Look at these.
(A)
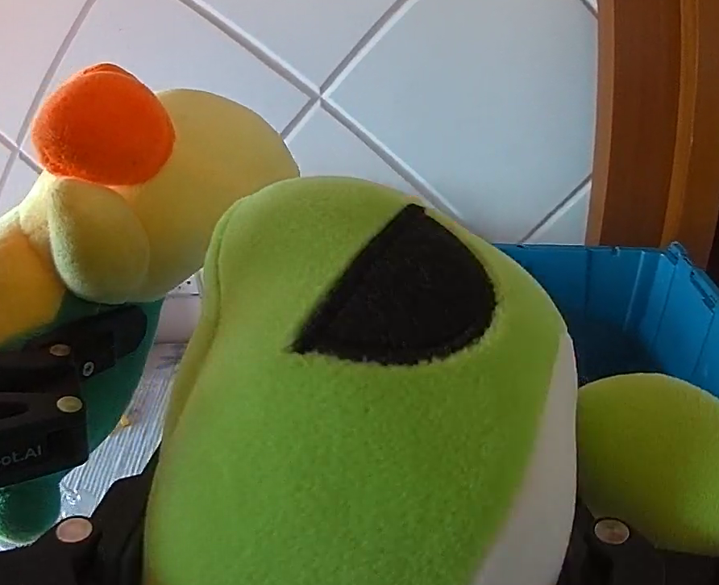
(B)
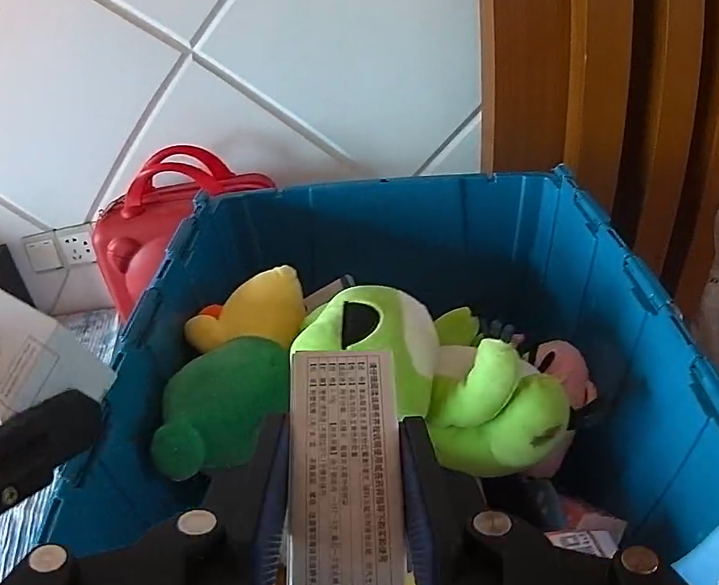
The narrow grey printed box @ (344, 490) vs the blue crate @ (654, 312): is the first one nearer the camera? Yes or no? yes
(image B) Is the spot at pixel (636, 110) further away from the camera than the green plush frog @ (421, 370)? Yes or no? yes
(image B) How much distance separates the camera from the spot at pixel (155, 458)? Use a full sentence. The spot at pixel (155, 458) is at a depth of 0.290 metres.
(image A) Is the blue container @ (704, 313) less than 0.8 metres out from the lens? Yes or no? yes
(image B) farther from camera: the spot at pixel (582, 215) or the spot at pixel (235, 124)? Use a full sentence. Between the spot at pixel (582, 215) and the spot at pixel (235, 124), the greater distance from the camera belongs to the spot at pixel (235, 124).
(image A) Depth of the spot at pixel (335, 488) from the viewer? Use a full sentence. The image puts the spot at pixel (335, 488) at a depth of 0.063 metres.
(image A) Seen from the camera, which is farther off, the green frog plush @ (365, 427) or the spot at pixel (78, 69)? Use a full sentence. When the green frog plush @ (365, 427) and the spot at pixel (78, 69) are compared by camera distance, the farther is the spot at pixel (78, 69).
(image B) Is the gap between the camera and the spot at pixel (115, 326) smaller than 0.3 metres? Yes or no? no
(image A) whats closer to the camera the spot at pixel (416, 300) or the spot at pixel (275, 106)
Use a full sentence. Checking the spot at pixel (416, 300) against the spot at pixel (275, 106), the one with less depth is the spot at pixel (416, 300).
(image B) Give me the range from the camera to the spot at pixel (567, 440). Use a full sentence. The z-distance from the camera to the spot at pixel (567, 440) is 0.368 metres.
